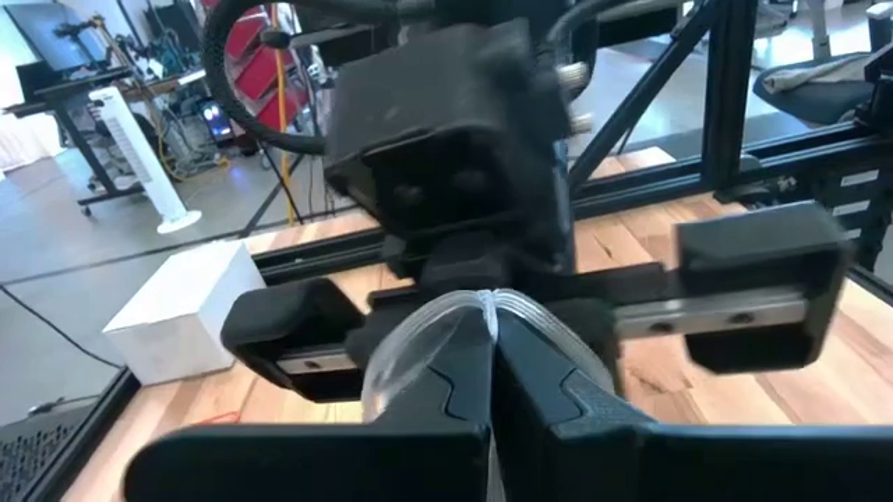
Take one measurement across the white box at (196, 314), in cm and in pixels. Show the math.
Real size ≈ 18.1 cm
Endpoints: (139, 378), (250, 255)
Size in pixels = √((250 - 139)² + (378 - 255)²) = 166 px
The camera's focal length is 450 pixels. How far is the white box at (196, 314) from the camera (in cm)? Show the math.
Distance = focal length · real size / size in pixels = 450 · 18.1 / 166 = 49.1 cm
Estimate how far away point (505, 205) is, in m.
0.135
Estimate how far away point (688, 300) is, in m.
0.126
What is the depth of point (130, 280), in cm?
247.3
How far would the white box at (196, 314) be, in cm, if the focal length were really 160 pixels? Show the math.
Distance = focal length · real size / size in pixels = 160 · 18.1 / 166 = 17.4 cm
